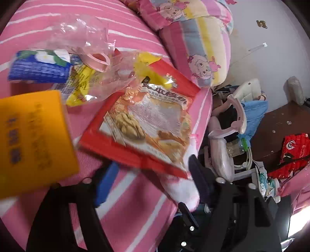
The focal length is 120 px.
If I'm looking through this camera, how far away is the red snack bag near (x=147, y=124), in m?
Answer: about 0.149 metres
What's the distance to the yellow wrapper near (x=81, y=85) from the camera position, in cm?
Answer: about 10.2 centimetres
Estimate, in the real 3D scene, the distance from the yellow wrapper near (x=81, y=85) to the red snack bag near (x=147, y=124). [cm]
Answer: about 9.1 centimetres
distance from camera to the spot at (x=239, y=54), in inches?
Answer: about 40.1 inches
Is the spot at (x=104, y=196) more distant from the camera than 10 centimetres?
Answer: no
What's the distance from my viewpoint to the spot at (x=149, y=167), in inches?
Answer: about 4.2 inches
